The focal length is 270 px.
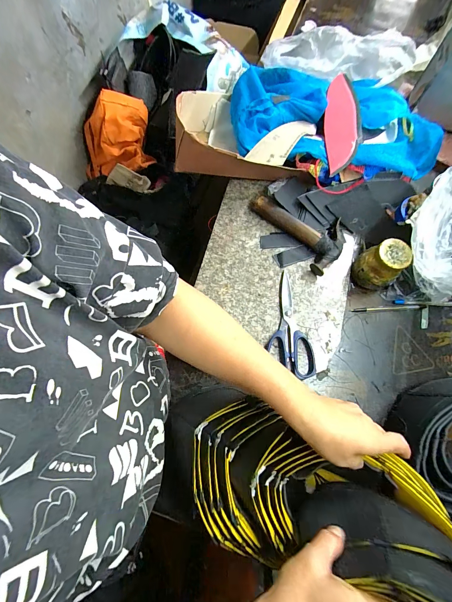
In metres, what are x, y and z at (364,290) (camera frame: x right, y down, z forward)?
(0.264, -0.020, 0.516)

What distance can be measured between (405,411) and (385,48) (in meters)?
0.65

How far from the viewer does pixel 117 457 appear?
268 millimetres

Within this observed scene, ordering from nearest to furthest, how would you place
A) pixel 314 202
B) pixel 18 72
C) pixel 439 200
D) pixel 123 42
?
1. pixel 439 200
2. pixel 314 202
3. pixel 18 72
4. pixel 123 42

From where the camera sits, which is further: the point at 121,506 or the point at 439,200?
the point at 439,200

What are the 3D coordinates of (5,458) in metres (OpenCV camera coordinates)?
(-0.130, 0.093, 0.159)

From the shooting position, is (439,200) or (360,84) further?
(360,84)

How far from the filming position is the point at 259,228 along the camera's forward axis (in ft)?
1.72

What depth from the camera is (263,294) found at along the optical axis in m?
0.49

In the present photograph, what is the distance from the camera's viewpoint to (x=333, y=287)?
0.50m

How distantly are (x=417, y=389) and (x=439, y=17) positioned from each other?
1.04 m

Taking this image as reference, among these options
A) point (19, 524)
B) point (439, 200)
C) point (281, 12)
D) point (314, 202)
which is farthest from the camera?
point (281, 12)

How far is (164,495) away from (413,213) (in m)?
0.61

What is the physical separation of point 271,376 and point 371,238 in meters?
0.40

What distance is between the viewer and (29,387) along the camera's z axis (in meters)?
0.17

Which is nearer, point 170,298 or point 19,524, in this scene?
point 19,524

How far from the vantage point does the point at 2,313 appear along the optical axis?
0.17m

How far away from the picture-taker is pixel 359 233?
0.53 m

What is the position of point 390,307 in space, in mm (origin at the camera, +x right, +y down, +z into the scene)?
(309, 12, 506)

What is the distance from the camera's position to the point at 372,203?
1.646ft

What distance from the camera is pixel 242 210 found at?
53.8cm

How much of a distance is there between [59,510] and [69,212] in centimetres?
22.1

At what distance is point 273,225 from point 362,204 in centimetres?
16.8
